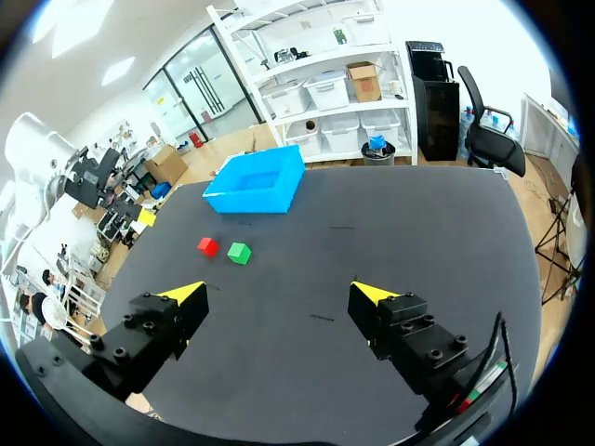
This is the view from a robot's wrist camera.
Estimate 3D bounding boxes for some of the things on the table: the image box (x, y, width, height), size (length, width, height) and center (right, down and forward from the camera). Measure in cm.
green cube: [227, 243, 24, 22]; [3.3, 3.3, 2.7]; [-10.9, 6.2, 36.2] cm

